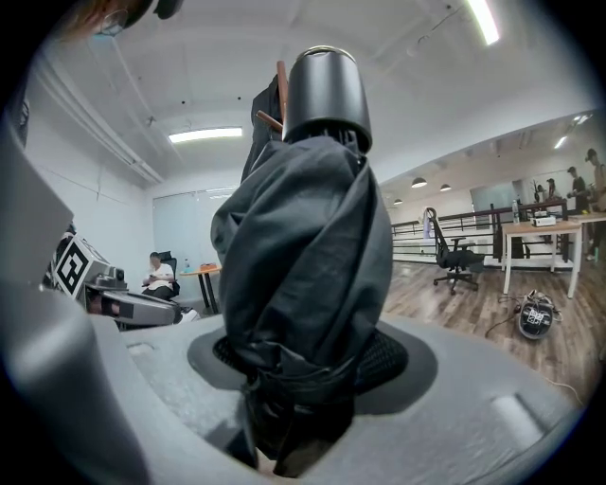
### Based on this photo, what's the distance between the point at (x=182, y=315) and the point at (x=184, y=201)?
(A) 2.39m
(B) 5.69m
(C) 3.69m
(A)

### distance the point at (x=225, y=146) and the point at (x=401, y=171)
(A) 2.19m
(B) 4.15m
(B)

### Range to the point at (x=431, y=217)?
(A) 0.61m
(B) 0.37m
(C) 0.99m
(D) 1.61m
(D)

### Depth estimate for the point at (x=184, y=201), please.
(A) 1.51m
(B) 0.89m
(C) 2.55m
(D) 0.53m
(C)

